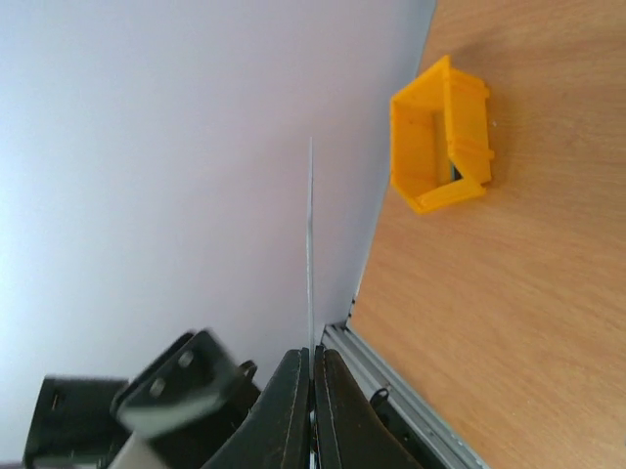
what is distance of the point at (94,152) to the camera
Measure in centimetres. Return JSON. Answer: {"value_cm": 57.5}
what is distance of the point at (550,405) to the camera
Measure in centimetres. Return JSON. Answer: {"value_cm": 38.7}
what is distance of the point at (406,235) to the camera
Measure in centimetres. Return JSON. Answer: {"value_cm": 63.2}
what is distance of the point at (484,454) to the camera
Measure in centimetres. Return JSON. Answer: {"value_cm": 44.7}
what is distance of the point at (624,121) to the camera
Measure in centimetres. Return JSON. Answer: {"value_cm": 36.3}
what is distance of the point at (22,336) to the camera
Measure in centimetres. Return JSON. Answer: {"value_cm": 60.6}
